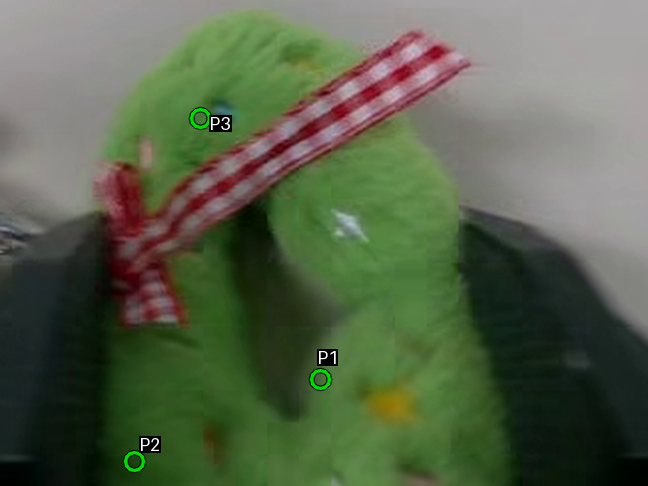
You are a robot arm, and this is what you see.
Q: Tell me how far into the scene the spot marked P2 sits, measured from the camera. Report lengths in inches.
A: About 3 inches
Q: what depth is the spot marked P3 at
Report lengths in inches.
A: About 4 inches
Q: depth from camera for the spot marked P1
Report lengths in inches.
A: About 4 inches
